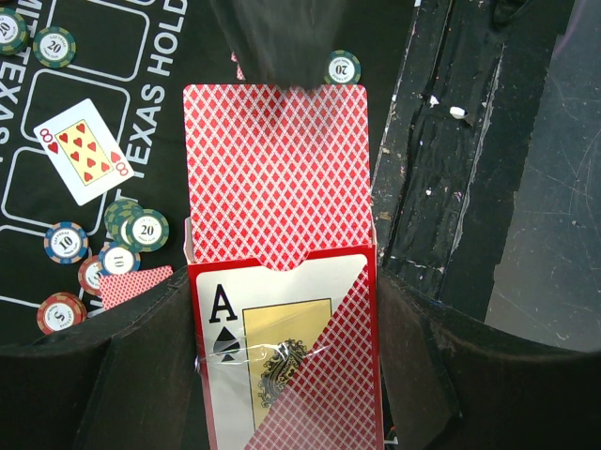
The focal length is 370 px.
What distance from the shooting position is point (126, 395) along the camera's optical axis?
0.08 meters

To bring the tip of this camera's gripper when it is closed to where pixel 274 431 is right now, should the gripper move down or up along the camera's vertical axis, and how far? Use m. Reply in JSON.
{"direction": "down", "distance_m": 0.055}

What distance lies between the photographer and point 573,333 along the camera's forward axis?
1.311 feet

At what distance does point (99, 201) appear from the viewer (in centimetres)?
36.0

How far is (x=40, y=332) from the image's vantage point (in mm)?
356

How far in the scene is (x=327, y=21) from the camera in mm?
84

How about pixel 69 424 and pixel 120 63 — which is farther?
pixel 120 63

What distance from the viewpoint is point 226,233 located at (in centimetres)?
12.4

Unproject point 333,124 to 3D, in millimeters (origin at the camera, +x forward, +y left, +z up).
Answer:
(126, -14, 36)

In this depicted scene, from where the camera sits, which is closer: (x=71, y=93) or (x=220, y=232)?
(x=220, y=232)

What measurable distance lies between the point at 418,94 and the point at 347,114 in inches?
11.93

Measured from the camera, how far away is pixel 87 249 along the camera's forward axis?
0.35 metres

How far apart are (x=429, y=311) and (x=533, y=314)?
1.259ft

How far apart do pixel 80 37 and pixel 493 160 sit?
1.447 feet

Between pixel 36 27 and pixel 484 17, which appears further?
pixel 484 17

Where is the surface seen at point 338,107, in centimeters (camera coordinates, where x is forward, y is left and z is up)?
(12.6, -1.5, 4.1)

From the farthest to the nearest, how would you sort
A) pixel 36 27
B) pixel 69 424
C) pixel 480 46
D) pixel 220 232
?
pixel 480 46 > pixel 36 27 > pixel 220 232 > pixel 69 424

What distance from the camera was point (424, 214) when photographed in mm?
389

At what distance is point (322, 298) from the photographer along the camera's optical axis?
0.13 meters

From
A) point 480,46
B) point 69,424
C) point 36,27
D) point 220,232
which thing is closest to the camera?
point 69,424

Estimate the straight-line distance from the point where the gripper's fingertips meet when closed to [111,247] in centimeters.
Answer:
27.0

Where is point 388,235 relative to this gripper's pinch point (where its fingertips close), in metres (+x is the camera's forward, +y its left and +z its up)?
(0.242, -0.103, 0.010)

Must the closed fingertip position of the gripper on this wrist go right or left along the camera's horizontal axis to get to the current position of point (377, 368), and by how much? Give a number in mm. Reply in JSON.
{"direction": "right", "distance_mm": 33}

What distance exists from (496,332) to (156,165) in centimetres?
34.6

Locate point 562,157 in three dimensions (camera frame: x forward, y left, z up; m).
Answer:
(0.397, -0.294, 0.077)

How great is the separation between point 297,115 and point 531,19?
42.0 cm
